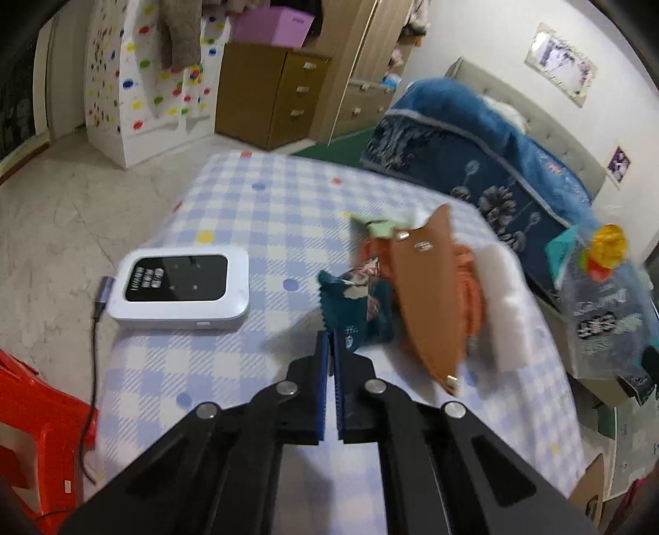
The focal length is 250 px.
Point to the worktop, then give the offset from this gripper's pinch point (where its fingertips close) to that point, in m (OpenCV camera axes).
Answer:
(255, 214), offset (-0.067, -0.093, 0.090)

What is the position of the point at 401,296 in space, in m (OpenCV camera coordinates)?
(0.048, 0.012, 0.162)

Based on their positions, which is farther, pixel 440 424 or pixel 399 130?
pixel 399 130

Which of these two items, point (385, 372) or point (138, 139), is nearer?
point (385, 372)

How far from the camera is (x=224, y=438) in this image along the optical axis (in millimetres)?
61

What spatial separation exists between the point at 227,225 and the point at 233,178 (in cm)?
8.4

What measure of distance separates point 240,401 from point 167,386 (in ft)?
0.143

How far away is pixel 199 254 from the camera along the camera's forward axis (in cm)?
15.4

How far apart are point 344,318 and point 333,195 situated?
185 millimetres

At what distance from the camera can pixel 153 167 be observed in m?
0.933

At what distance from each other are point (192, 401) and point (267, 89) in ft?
4.382

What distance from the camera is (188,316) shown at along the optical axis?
126mm

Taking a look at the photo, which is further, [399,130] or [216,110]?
[216,110]

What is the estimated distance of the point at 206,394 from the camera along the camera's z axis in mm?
117

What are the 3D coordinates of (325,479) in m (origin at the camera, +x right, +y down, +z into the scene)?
(-0.001, 0.106, 0.103)

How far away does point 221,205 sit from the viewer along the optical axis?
219 millimetres

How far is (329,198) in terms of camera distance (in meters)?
0.269

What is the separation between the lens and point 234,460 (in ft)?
0.153
